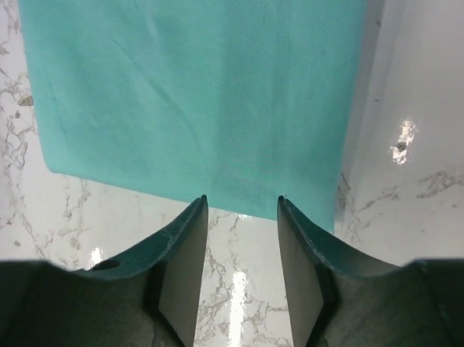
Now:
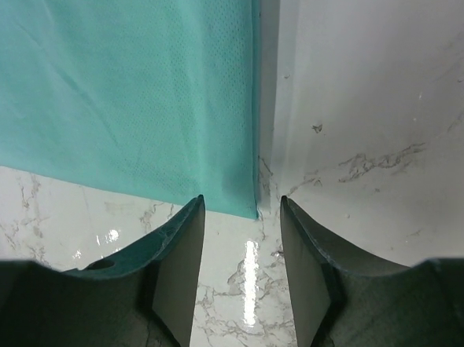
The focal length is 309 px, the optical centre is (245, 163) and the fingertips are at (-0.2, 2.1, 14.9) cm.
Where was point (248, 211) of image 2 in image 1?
[328, 222]
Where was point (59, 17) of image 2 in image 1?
[165, 35]
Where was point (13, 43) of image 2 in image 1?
[103, 57]
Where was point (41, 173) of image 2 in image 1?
[107, 181]
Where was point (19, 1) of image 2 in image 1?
[119, 20]
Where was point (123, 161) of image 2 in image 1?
[205, 171]
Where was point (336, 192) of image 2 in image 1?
[412, 207]
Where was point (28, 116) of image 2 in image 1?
[105, 125]
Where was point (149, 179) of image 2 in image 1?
[228, 189]
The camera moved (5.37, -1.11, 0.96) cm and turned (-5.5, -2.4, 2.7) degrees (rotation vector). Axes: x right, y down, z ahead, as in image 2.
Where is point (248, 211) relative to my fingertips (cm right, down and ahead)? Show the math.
Match in image 1: (328, 222)
Lens distortion: small
Without the rotation = (328, 222) rotated by (5.5, 2.4, -2.7) degrees = (343, 188)
Disparity in x = 343 - 248 = 95 px
Pixels from centre = 343 - 245 = 98 px
Depth = (focal length · move right - pixels from centre · move ahead) / disparity = (309 · 5.37 - 98 · 0.96) / 95 = (1659.33 - 94.08) / 95 = 1565.25 / 95 = 16.5 cm
Right of the camera = (x - centre x) · depth / focal length = (248 - 245) · 16.5 / 309 = 0.2 cm
Down from the camera = (y - centre y) · depth / focal length = (211 - 163) · 16.5 / 309 = 2.6 cm
From the fingertips = (right, down, depth) - fingertips = (0.2, 2.6, 16.5) - (-0.2, 2.1, 14.9) = (0.4, 0.5, 1.6) cm
If I closed now, would that point be between the fingertips? maybe
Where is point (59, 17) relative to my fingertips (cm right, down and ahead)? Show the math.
Match in image 1: (165, 35)
Lens distortion: small
Without the rotation = (165, 35) rotated by (5.5, 2.4, -2.7) degrees = (169, 4)
Disparity in x = 169 - 59 = 110 px
Pixels from centre = 169 - 245 = -76 px
Depth = (focal length · move right - pixels from centre · move ahead) / disparity = (309 · 5.37 - (-76) · 0.96) / 110 = (1659.33 - (-72.96)) / 110 = 1732.29 / 110 = 15.7 cm
Right of the camera ≈ -9.6 cm
Down from the camera ≈ -7.5 cm
From the fingertips = (right, down, depth) - fingertips = (-9.6, -7.5, 15.7) - (-0.2, 2.1, 14.9) = (-9.4, -9.6, 0.8) cm
If I closed now, would that point be between the fingertips? no
